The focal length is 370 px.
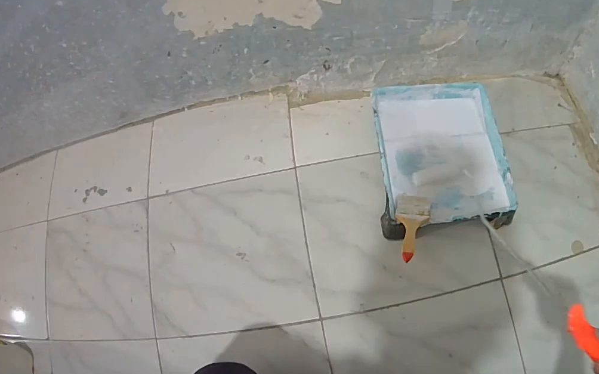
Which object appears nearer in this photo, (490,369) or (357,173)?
(490,369)

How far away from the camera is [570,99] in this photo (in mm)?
819

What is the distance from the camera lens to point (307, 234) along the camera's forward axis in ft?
2.638

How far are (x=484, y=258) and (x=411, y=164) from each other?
26.8 cm

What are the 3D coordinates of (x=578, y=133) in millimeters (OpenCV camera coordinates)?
(746, -151, 781)

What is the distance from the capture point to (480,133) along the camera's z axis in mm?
794

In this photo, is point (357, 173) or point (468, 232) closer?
point (468, 232)

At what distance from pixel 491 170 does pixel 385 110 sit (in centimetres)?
28.4

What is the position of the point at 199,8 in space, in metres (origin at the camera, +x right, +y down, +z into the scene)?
(-0.228, -0.366, 0.694)

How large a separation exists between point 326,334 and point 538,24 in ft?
3.040

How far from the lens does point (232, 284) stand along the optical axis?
2.608 feet

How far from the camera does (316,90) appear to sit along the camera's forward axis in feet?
3.065

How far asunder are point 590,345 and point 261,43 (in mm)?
844

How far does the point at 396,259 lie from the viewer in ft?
2.434

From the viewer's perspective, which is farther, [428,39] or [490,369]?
[428,39]

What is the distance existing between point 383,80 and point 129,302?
33.40 inches

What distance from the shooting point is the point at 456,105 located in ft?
2.722

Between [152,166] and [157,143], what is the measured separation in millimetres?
65

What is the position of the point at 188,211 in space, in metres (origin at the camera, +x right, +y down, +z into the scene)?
(-0.275, 0.059, 0.883)

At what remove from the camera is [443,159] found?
778 millimetres

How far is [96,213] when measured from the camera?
0.922 meters
